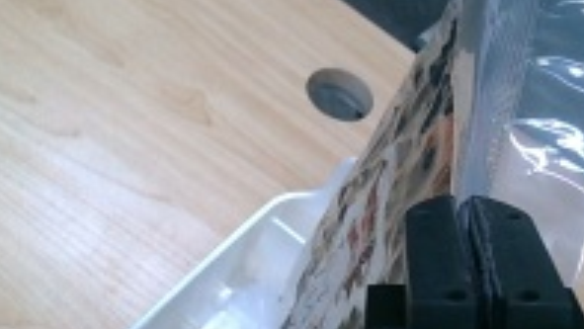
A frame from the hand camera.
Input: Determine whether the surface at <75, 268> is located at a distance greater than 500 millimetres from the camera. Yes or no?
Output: no
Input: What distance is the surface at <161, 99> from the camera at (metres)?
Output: 0.428 metres
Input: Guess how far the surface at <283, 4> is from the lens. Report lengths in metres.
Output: 0.508 metres
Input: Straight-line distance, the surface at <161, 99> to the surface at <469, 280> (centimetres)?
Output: 36.5 centimetres
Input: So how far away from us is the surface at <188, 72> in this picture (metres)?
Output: 0.446 metres
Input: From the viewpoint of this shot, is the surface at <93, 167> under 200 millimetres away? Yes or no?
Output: no
